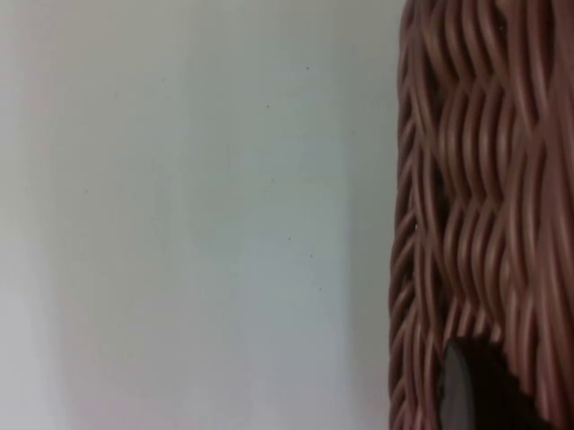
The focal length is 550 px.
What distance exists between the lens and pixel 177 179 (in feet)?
0.823

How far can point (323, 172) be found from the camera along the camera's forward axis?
28.4 centimetres

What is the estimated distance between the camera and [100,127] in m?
0.234

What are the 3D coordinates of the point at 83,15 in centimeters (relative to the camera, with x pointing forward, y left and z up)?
(22.7, 8.5, 8.6)

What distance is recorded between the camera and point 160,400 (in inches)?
10.11

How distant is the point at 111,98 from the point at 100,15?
0.034m

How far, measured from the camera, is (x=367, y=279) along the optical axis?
303mm

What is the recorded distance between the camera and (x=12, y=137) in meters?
0.220

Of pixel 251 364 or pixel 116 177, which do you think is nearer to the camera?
pixel 116 177

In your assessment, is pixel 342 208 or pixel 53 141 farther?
pixel 342 208

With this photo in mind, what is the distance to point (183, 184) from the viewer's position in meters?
0.252

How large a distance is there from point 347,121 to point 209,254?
100 millimetres

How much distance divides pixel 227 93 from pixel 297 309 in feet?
0.374

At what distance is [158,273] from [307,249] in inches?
3.04

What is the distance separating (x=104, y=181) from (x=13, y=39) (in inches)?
2.53

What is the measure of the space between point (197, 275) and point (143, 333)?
0.035m

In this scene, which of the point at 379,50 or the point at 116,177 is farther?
the point at 379,50

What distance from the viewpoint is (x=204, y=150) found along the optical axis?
0.255 m

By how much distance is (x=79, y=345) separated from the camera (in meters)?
0.239

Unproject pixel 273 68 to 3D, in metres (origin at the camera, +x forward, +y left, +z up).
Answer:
(0.267, 0.008, 0.076)

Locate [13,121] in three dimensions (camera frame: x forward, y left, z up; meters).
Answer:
(0.220, 0.109, 0.041)
